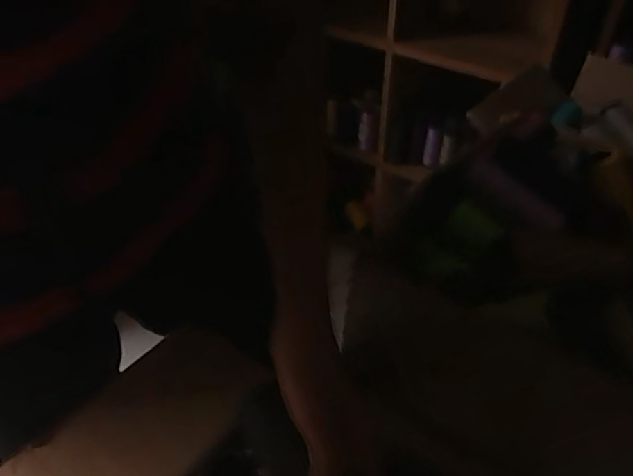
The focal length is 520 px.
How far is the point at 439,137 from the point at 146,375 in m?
0.958

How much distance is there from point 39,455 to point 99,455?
4.1 cm

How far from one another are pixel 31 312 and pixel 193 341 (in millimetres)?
128

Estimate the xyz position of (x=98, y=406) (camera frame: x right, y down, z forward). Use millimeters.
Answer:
(-171, 134, 438)

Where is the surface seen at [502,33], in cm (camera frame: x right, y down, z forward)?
(38.8, -42.4, 104.0)

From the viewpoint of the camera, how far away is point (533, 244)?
45.2cm

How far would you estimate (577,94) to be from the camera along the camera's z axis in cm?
90.7

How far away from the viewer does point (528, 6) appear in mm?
960

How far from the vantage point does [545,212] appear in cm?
47.4

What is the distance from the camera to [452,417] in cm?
49.0

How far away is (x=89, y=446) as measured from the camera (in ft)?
1.342

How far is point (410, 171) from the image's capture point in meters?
1.300

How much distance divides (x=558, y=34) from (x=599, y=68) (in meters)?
0.105

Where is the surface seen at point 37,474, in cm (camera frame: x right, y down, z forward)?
(-19.2, 16.4, 38.7)

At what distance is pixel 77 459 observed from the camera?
399 mm

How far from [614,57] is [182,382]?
0.887 meters

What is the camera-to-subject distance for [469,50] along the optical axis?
1.128m

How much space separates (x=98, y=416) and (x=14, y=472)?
0.205 ft
